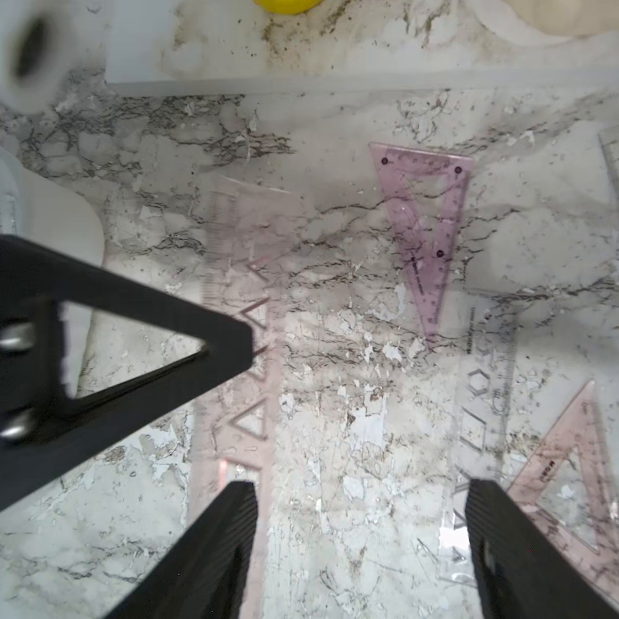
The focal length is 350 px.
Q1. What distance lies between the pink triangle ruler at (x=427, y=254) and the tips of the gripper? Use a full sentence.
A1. From the fingertips, the distance to the pink triangle ruler at (x=427, y=254) comes to 154 millimeters.

